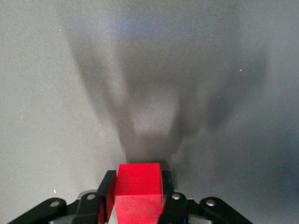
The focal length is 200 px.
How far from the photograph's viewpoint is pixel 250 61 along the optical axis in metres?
0.14

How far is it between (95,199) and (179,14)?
12.8 centimetres

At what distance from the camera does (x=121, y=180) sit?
0.14 meters

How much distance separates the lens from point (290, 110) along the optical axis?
15.4 centimetres

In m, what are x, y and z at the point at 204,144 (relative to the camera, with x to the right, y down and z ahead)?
(0.047, 0.028, 0.169)

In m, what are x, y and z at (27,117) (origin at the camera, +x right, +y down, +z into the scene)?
(-0.103, 0.005, 0.162)

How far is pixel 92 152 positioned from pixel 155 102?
0.07 m

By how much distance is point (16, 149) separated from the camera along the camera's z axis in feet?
0.57

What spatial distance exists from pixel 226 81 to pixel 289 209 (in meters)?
0.16

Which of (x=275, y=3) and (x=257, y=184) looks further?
(x=257, y=184)

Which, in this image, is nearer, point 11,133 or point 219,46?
point 219,46

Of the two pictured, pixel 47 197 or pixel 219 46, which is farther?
pixel 47 197

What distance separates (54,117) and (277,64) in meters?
0.18

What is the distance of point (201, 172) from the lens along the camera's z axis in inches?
7.14

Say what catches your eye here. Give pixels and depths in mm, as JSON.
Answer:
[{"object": "red cube", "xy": [137, 193], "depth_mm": 135}]

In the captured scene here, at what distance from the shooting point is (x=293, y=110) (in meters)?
0.15

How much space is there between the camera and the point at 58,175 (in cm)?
18.6

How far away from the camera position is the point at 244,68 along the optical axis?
0.467 ft
